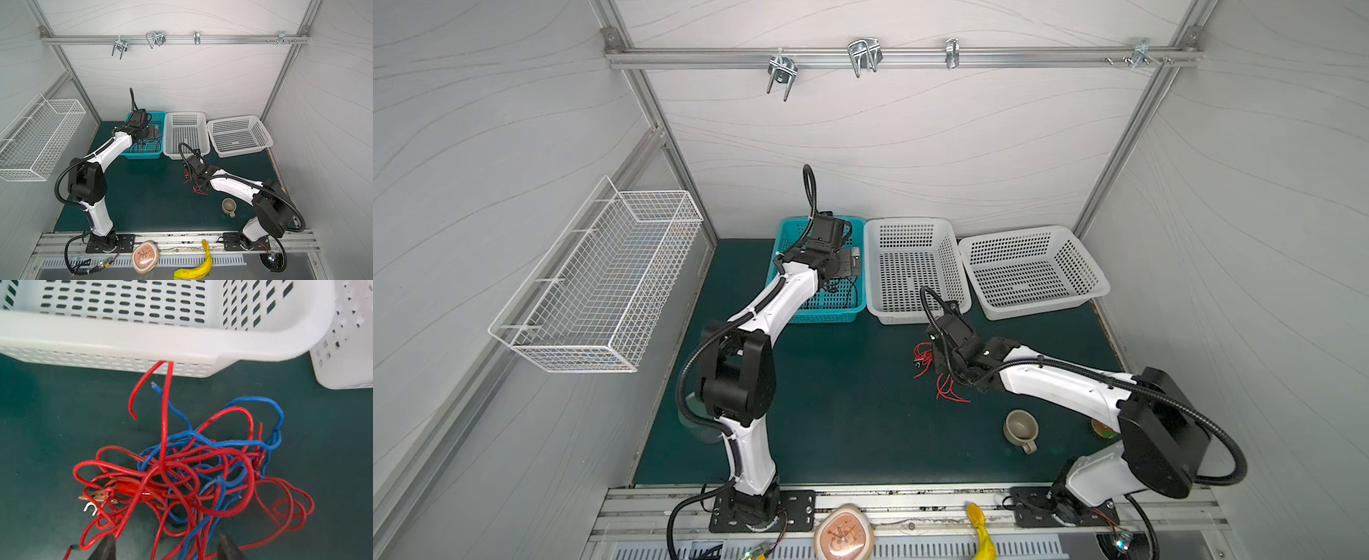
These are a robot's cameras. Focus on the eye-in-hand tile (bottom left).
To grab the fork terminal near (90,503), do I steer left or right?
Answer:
Left
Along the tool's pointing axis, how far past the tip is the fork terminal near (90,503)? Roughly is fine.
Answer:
Approximately 7cm
